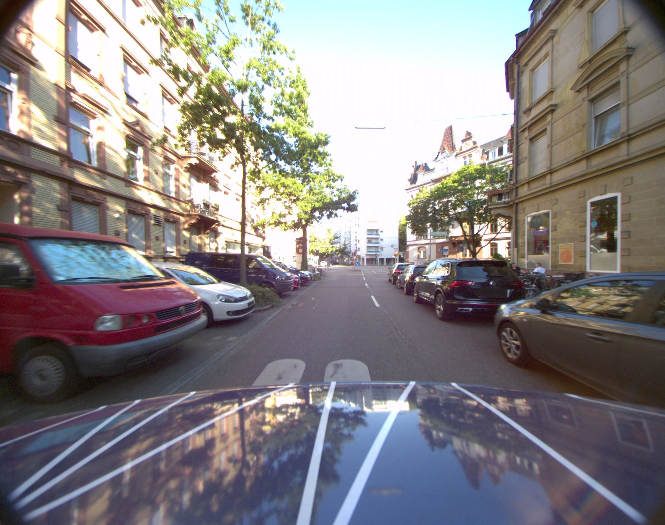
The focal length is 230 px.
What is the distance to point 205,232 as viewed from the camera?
1766 cm

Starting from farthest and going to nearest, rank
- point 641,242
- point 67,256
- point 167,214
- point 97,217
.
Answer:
point 167,214
point 97,217
point 641,242
point 67,256

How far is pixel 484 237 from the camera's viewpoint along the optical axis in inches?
1481

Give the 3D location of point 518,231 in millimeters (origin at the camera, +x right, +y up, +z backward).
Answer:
(10070, 1680, -12562)

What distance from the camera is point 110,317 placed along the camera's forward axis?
267cm

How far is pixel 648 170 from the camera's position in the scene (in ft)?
23.7

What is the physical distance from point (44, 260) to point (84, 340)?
1.20 m

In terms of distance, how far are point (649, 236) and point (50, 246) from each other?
14.0 metres

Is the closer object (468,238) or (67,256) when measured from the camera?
(67,256)

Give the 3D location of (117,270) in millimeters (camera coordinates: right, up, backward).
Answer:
(-3224, -126, -3525)

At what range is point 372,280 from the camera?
20817mm

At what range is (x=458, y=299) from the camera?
536 centimetres

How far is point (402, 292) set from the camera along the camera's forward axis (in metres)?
12.9

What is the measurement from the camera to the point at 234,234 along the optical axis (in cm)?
2217

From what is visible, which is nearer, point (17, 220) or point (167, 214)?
point (17, 220)

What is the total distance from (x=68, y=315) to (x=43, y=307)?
26 cm

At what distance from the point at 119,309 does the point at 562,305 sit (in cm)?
525

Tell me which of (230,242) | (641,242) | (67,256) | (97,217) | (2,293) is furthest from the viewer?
(230,242)

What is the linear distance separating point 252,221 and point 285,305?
66.8 feet

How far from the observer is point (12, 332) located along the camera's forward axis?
7.91 ft

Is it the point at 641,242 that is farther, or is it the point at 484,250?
the point at 484,250

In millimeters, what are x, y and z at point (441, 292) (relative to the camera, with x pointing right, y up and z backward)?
(2722, -751, -5827)

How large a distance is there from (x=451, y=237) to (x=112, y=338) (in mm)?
42025
